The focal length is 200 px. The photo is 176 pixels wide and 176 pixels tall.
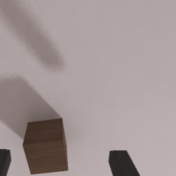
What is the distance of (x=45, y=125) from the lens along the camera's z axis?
166 mm

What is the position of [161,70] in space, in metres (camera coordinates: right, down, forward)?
(0.057, -0.014, 0.170)

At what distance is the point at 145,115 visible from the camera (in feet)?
0.61

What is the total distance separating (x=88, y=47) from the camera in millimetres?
154

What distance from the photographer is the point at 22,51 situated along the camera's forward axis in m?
0.15

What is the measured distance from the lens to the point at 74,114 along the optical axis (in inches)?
6.91

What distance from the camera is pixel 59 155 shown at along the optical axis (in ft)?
0.50

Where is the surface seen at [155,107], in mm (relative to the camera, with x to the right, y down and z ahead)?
(57, 17, 184)

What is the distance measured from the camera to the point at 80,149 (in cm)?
19.2

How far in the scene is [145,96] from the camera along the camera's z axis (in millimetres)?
178

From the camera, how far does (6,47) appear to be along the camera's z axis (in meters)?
0.14
